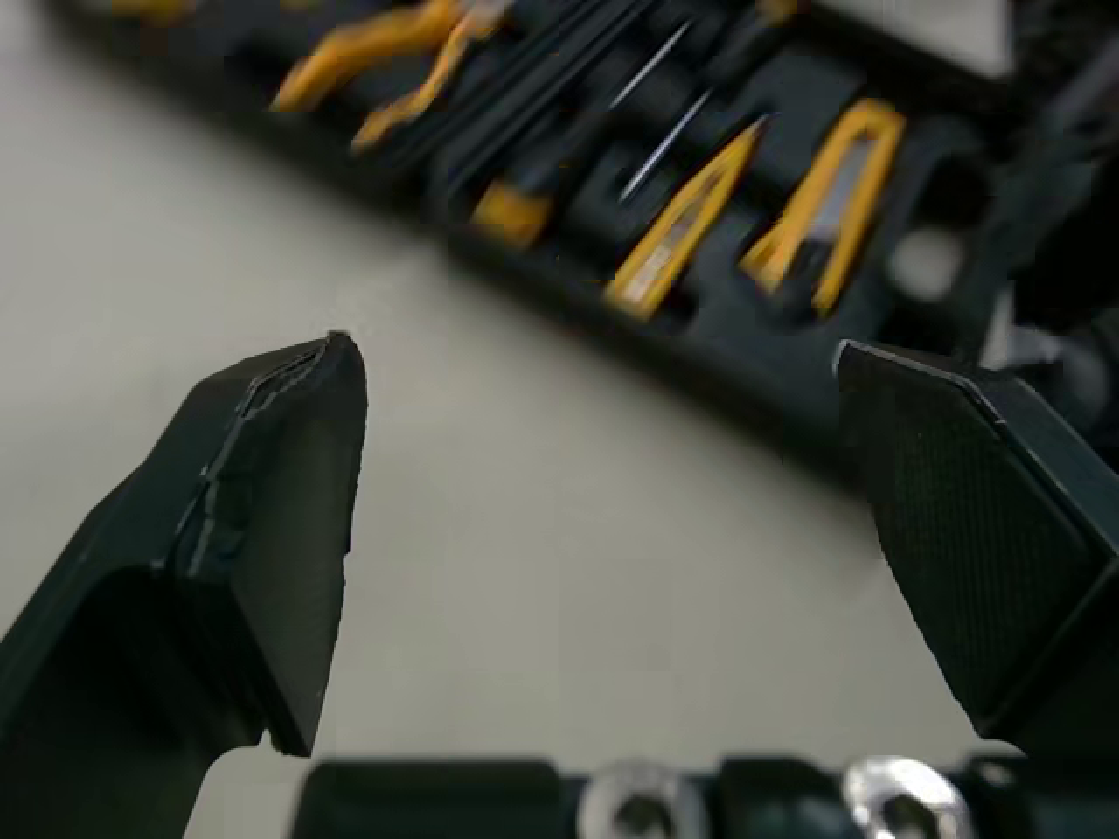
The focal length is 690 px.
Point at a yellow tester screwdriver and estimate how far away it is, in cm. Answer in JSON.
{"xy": [658, 261], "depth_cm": 22.6}
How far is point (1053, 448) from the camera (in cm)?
6.2
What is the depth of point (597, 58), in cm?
28.2
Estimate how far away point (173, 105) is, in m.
0.26
